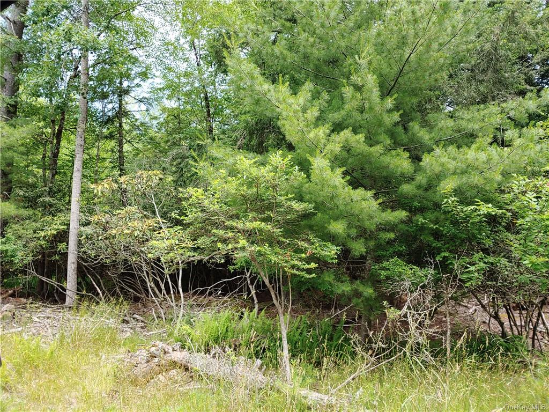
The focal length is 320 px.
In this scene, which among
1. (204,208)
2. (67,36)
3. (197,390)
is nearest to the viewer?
(197,390)

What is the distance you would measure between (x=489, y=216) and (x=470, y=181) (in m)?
0.70

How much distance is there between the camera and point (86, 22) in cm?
686

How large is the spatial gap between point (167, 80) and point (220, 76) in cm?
151

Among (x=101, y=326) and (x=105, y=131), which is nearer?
(x=101, y=326)

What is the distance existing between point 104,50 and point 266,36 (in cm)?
365

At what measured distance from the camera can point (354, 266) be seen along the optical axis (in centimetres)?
504

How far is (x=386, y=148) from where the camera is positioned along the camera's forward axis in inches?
186

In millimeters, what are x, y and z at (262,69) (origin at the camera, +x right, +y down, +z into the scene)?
(-219, -2481, 5902)

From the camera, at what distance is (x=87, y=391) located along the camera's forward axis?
3020mm

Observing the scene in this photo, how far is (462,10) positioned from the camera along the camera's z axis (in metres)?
4.32

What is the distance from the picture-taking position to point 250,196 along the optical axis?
3.78m

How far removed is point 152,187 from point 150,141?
373 cm

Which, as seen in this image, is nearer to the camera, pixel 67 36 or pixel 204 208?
pixel 204 208

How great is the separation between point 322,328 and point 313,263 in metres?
2.23

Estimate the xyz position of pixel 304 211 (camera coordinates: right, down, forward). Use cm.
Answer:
(36, 6, 393)

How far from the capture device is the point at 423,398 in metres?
2.84

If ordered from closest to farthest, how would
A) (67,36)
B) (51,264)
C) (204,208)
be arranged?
(204,208) < (67,36) < (51,264)

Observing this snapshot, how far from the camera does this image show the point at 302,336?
4957 mm

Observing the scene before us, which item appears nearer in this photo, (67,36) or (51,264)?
(67,36)

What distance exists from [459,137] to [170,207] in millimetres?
5415

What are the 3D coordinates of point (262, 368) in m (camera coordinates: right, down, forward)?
(-0.15, 2.09, 4.17)

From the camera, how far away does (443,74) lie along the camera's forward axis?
5.01 m
